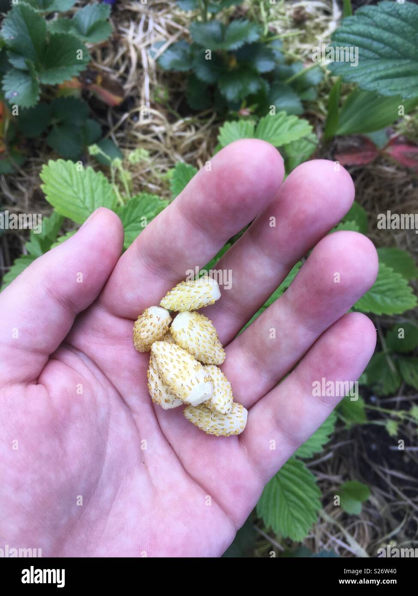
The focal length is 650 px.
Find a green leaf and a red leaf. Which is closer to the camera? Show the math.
Green leaf: at (290, 501), depth: about 42.0 cm
Red leaf: at (358, 153), depth: about 46.5 cm
Comparison: 42.0 < 46.5
Answer: green leaf
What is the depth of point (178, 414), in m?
0.38
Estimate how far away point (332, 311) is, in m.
0.35
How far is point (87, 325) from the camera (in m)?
0.37
